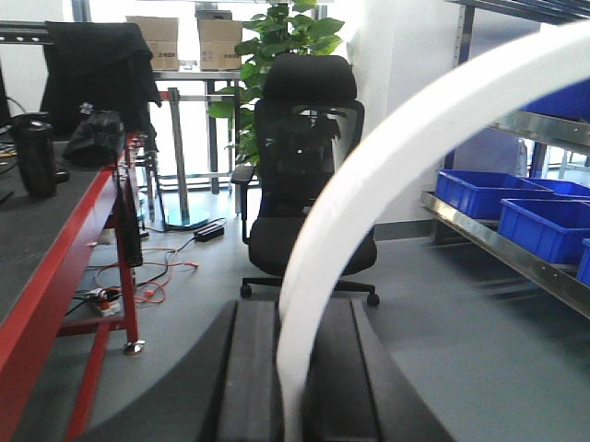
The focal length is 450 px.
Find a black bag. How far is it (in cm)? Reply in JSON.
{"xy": [93, 138], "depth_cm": 136.2}
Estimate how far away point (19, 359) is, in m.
0.610
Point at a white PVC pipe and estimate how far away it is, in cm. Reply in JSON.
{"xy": [434, 110], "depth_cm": 7.4}
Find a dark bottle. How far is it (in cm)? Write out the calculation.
Position in the image: (36, 157)
Endpoints: (23, 114), (51, 196)
Apparent span = √((51 − 23)² + (196 − 114)²) = 87 px
True span ≈ 20.7 cm
Depth = focal length × true span ÷ apparent span = 450 × 20.7 ÷ 87 = 107.1 cm
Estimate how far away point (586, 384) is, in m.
1.587
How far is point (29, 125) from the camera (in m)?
1.070
